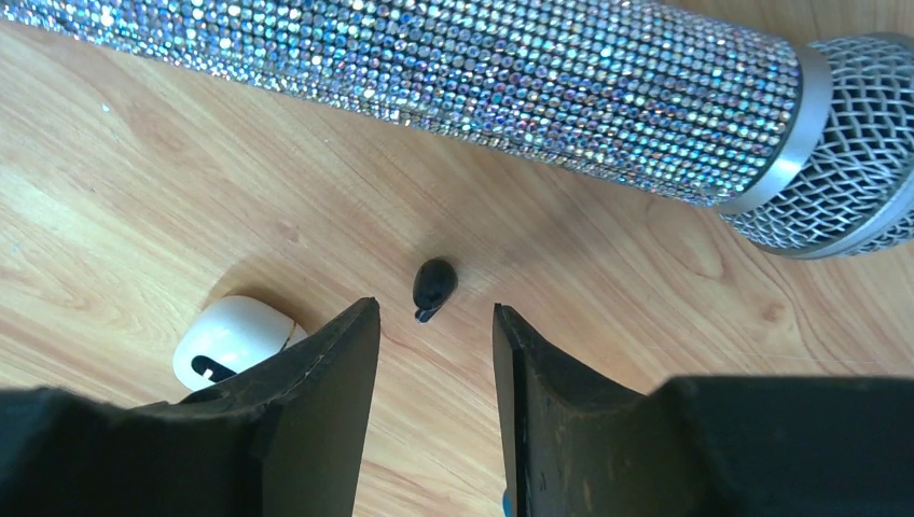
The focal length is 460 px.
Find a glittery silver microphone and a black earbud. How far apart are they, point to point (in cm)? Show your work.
Glittery silver microphone: at (626, 91), depth ≈ 8.8 cm
Black earbud: at (435, 277), depth ≈ 16.1 cm
Difference across the image ≈ 5.5 cm
Depth difference = 16.1 − 8.8 = 7.3 cm
Total distance = √(difference across the image² + depth difference²) = √(5.5² + 7.3²) = 9.1 cm
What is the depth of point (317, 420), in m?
0.083
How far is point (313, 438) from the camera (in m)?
0.080
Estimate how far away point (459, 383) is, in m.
0.209
